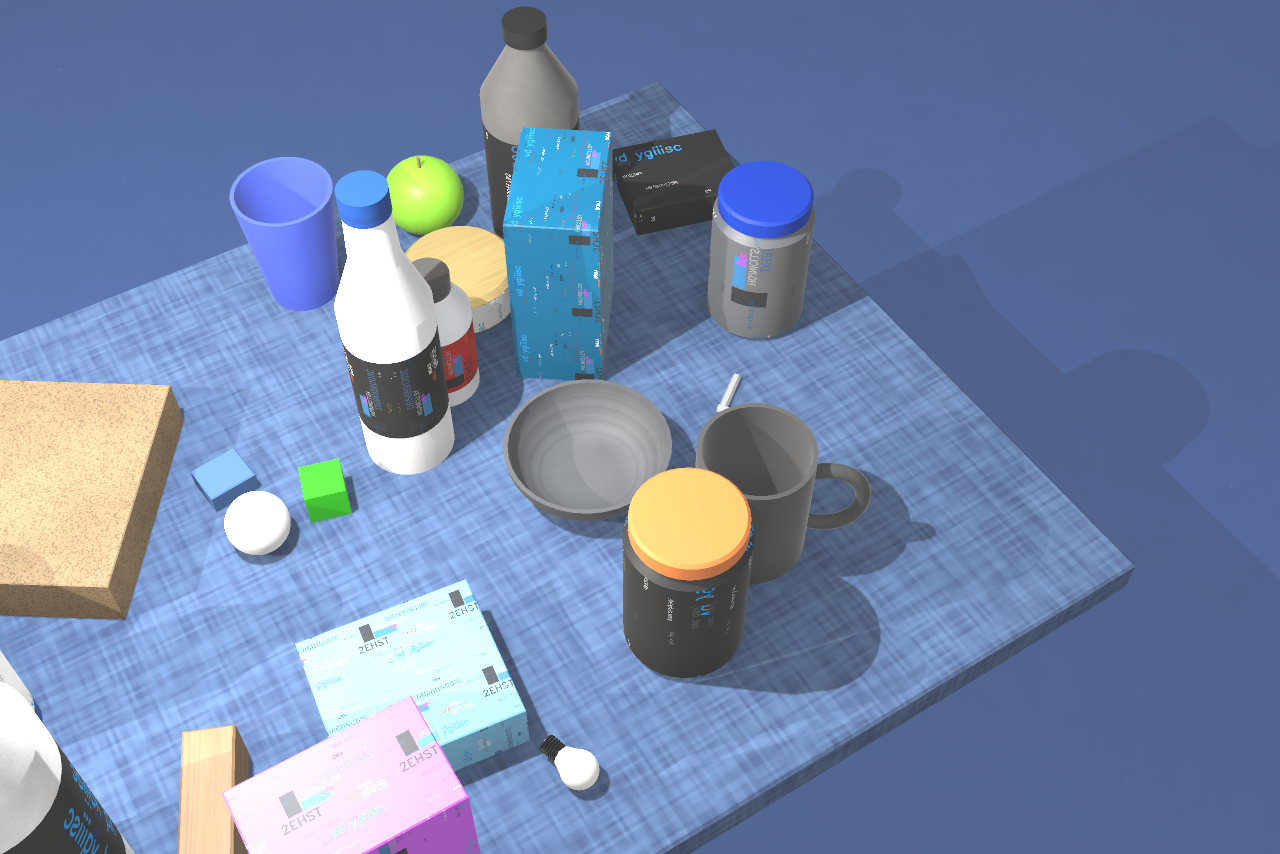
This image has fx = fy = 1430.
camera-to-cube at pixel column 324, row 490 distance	926 mm
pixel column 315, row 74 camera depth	2194 mm
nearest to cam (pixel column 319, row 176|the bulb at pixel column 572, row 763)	the bulb at pixel column 572, row 763
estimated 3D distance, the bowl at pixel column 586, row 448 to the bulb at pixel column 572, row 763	239 mm
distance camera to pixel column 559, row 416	980 mm
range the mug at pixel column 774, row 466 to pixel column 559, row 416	155 mm
